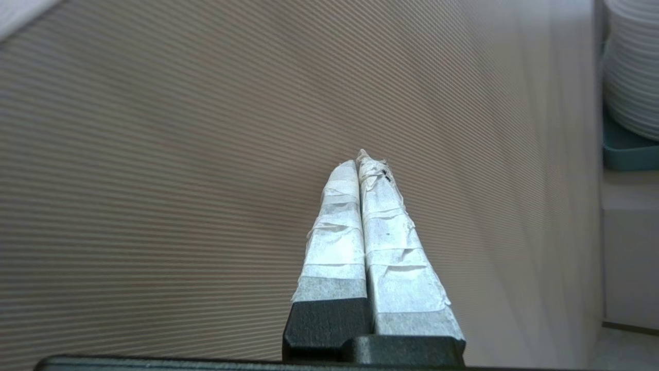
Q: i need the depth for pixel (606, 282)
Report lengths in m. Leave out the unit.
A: 0.556
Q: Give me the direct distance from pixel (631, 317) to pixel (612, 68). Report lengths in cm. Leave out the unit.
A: 47.7
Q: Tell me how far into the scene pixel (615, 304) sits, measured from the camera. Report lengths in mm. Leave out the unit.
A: 592
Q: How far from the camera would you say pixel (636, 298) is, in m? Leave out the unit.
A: 0.559
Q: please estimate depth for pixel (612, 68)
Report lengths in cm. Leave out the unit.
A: 42.3
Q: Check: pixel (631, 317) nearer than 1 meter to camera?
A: yes
